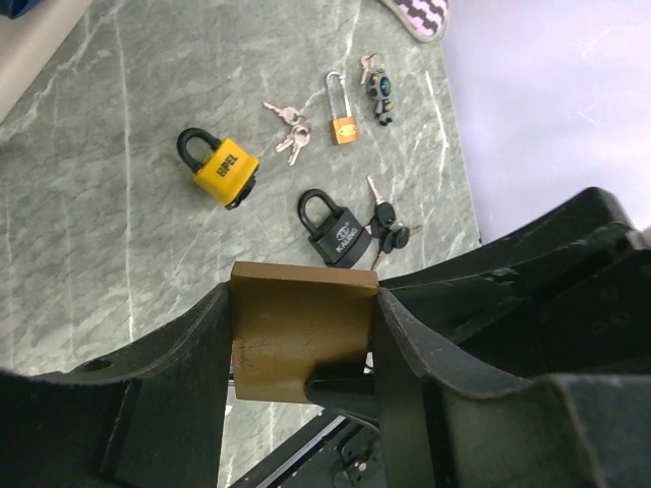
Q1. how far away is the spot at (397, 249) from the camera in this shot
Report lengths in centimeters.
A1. 49.1 cm.

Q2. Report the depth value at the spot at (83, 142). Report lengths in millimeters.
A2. 288 mm.

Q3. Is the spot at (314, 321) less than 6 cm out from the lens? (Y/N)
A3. N.

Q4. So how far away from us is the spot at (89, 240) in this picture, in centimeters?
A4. 29.4 cm.

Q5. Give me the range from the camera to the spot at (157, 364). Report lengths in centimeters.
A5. 7.5 cm.

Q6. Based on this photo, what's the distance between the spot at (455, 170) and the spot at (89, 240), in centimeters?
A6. 45.0 cm.

